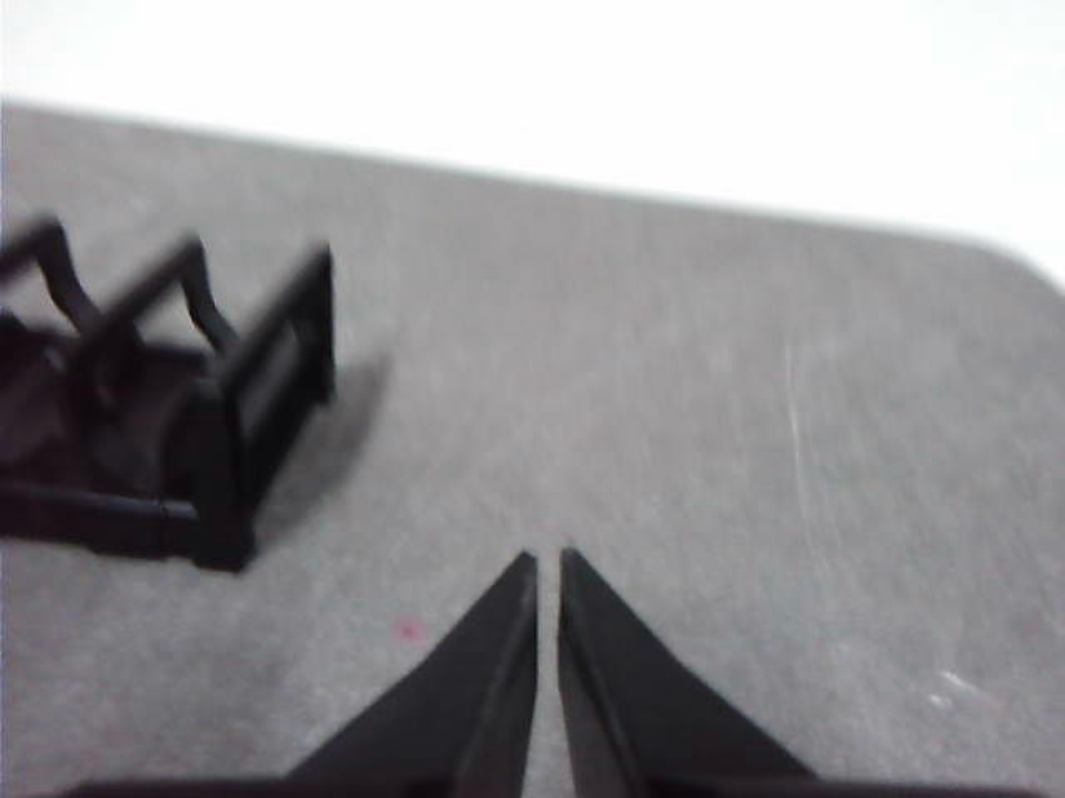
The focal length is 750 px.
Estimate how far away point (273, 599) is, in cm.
25.5
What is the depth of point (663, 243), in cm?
59.3
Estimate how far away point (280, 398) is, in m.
0.290
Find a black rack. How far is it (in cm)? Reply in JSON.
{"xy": [135, 482], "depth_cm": 25.3}
